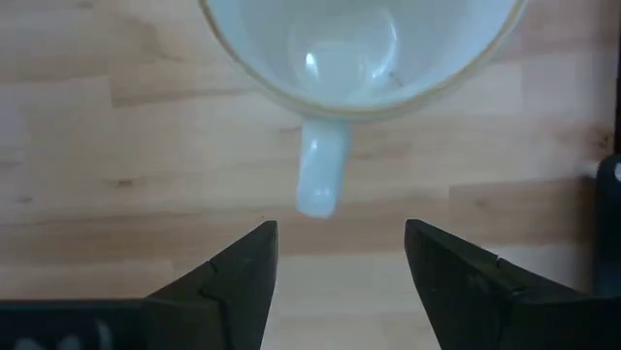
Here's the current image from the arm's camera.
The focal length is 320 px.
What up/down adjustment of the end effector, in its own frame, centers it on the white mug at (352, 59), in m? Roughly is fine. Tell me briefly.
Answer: Go 0.05 m up.
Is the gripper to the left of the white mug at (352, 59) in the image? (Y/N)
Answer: Y
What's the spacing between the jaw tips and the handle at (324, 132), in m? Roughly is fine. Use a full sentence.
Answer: The distance separating the handle at (324, 132) from the fingertips is 0.03 m.
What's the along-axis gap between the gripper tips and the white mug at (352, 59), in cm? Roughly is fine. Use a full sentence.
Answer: For the fingertips to be even with the white mug at (352, 59), the arm must advance 11 cm.
